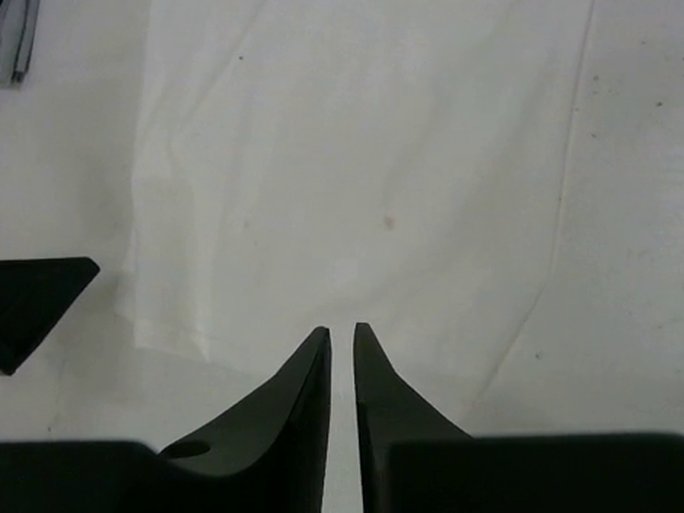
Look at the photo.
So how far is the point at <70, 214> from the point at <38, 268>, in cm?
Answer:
Around 13.6 cm.
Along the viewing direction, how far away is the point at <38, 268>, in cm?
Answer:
Around 34.0 cm.
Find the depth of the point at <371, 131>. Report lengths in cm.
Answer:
Around 28.9 cm.
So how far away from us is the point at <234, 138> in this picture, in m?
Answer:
Around 0.352 m.
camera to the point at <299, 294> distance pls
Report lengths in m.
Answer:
Around 0.308 m.
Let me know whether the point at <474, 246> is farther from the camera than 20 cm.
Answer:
Yep.
